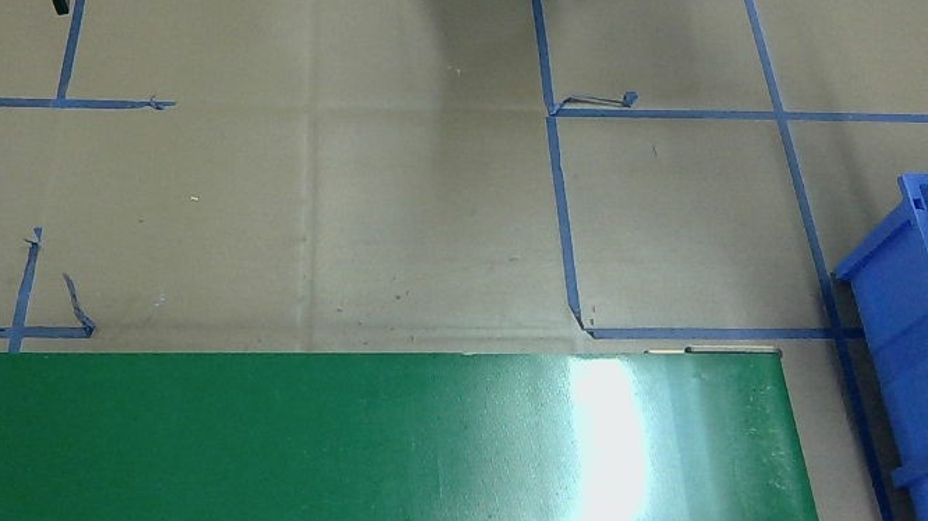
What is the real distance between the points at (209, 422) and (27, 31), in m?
0.491
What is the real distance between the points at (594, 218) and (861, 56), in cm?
36.8
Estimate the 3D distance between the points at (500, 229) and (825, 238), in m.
0.312
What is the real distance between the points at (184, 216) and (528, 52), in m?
0.397
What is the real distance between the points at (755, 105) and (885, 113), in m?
0.135
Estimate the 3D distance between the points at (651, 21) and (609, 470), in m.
0.515
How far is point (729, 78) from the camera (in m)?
1.020
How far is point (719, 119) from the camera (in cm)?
99.4
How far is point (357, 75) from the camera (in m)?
0.995
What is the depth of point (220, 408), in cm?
74.8
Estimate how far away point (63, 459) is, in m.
0.725
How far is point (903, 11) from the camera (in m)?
1.084
